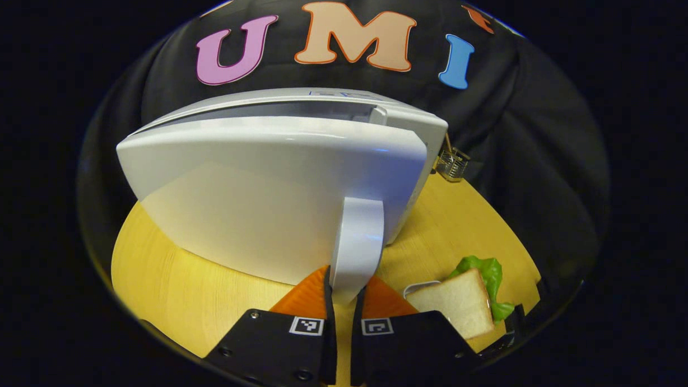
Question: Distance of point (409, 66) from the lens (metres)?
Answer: 0.371 m.

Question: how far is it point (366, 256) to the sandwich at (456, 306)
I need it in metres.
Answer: 0.172 m.

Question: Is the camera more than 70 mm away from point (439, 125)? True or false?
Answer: True.

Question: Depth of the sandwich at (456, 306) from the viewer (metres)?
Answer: 0.136 m.

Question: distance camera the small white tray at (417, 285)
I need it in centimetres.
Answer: 21.7 cm.

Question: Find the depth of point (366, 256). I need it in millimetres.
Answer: 87 mm.

